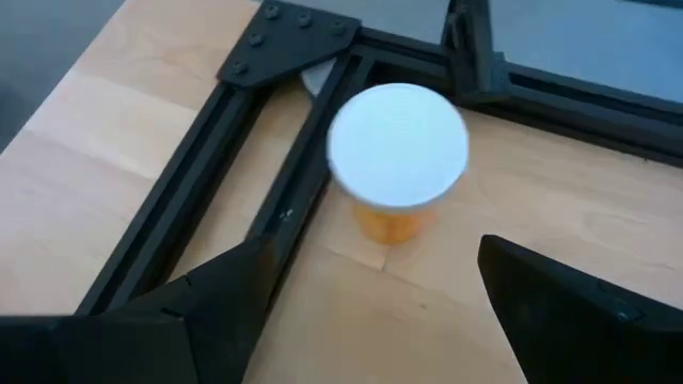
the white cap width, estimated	4.5 cm.
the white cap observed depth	11.4 cm.
